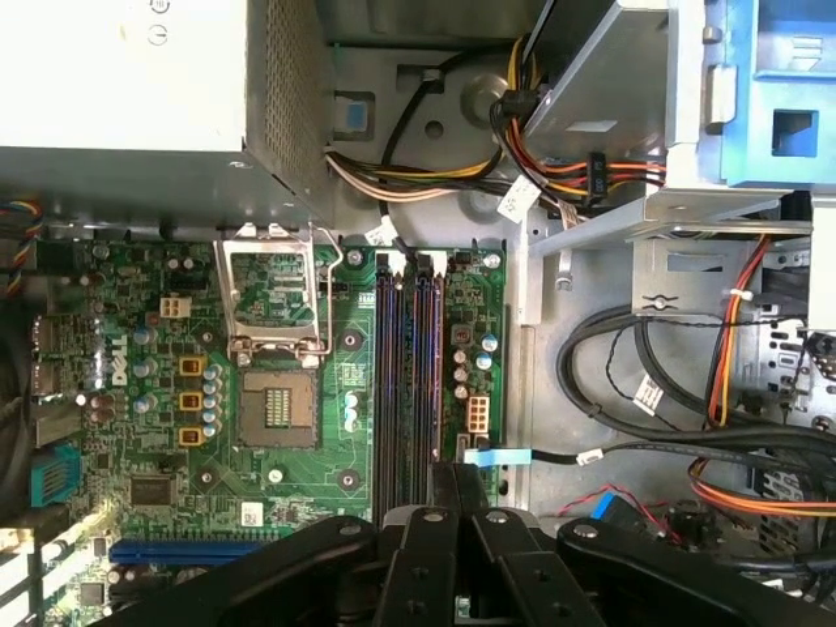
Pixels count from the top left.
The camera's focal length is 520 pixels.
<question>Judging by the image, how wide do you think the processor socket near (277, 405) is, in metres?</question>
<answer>0.039 metres</answer>
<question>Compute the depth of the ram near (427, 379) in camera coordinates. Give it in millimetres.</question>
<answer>267 millimetres</answer>
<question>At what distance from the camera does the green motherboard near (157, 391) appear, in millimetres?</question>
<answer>270 millimetres</answer>
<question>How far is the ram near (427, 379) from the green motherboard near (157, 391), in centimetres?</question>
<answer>14.2 centimetres</answer>
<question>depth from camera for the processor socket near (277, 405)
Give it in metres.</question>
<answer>0.271 metres</answer>
